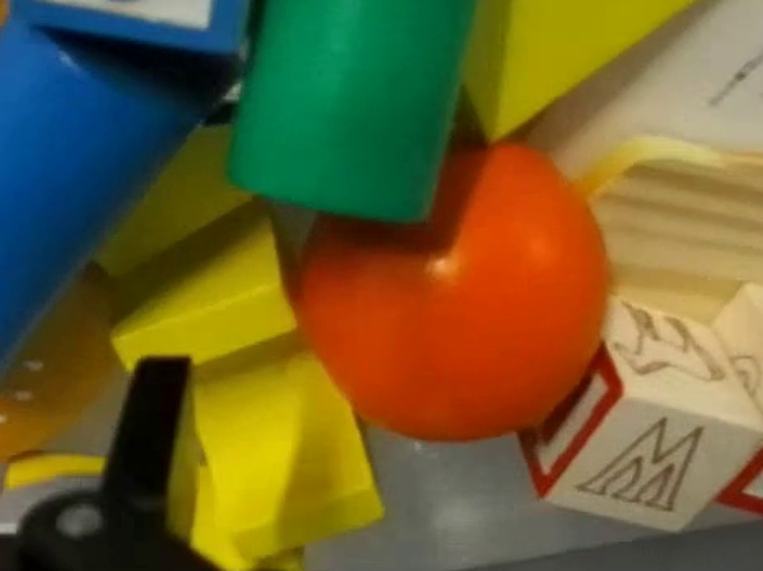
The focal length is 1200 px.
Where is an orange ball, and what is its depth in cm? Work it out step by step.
Pixel: (447, 303)
Endpoints: (328, 369), (601, 238)
Size in the image = √((601 − 328)² + (369 − 238)²) = 303 px
Physical size ≈ 4.8 cm
Distance = focal length × physical size ÷ size in the image = 1200 × 4.8 ÷ 303 = 19.0 cm
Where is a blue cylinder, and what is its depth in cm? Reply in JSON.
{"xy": [54, 136], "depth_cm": 15.7}
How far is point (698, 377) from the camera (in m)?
0.208
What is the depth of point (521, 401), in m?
0.191
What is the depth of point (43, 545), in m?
0.110
